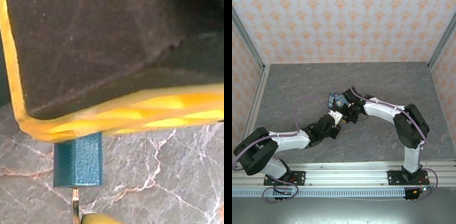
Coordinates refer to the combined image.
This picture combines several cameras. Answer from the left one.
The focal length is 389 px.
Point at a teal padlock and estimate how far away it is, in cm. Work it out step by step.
Position in the image: (78, 161)
Endpoints: (53, 186), (99, 186)
Size in the image = 99 - 53 = 46 px
Real size ≈ 1.1 cm
Depth = focal length * real size / size in the image = 389 * 1.1 / 46 = 9.3 cm
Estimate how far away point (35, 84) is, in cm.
6.0
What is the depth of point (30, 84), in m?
0.062
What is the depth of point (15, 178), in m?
0.146
